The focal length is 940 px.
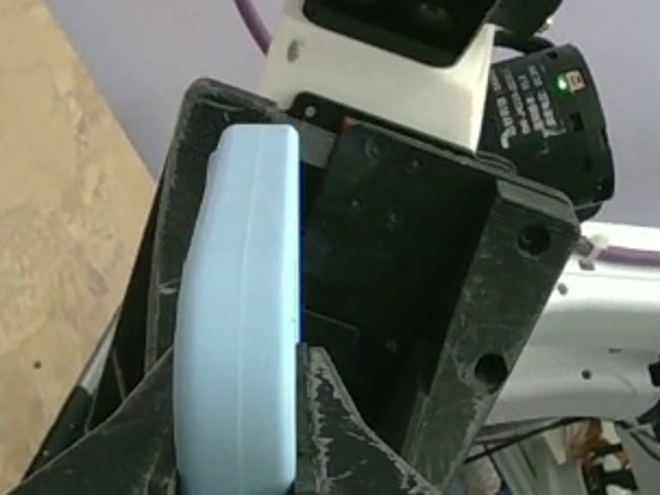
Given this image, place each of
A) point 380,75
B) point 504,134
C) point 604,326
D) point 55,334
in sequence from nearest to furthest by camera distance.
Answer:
point 380,75
point 504,134
point 604,326
point 55,334

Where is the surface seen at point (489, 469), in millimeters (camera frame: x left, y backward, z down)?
(-204, -1227, 286)

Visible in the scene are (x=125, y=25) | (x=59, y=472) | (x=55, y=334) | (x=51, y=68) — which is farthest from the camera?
(x=125, y=25)

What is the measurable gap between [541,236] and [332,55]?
69 mm

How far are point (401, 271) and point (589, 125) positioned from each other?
10.4cm

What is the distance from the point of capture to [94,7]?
72.8 centimetres

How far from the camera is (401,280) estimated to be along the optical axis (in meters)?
0.235

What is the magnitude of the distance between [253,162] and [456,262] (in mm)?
118

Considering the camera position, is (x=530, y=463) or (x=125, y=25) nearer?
(x=125, y=25)

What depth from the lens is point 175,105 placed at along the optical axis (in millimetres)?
764

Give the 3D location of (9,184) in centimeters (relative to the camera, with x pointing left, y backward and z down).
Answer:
(20.6, -59.4, -4.1)

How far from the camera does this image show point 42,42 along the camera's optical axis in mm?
690

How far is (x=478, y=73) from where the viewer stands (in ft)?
0.779

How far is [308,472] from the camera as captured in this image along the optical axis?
0.312 feet

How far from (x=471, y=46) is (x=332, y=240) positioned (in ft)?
0.197

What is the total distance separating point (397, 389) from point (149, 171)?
1.959 feet

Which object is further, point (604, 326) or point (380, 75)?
point (604, 326)

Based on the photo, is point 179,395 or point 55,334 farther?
point 55,334

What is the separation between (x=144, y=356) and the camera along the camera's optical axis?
227mm

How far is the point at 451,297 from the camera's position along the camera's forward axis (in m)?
0.222

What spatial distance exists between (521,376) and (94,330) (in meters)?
0.288

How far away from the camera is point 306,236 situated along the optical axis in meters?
0.233

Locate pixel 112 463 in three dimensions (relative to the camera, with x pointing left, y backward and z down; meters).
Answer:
(0.022, -0.095, 0.022)
